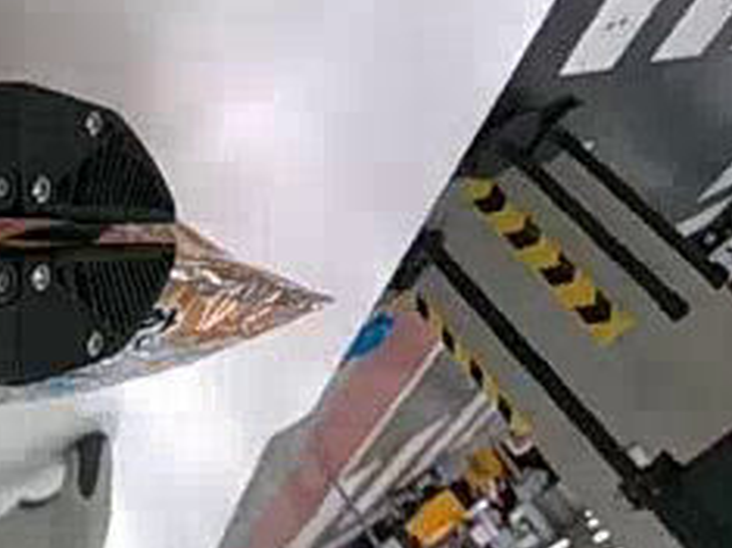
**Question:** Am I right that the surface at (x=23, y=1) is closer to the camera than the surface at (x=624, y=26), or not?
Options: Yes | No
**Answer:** Yes

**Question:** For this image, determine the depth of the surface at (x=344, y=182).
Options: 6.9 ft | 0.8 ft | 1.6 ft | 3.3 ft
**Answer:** 1.6 ft

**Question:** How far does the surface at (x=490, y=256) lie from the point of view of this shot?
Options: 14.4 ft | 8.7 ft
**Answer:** 8.7 ft

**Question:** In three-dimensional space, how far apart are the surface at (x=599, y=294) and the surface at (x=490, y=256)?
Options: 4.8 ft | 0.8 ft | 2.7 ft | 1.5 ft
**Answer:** 1.5 ft

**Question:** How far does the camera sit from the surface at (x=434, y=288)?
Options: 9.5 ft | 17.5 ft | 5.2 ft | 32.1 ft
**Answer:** 9.5 ft

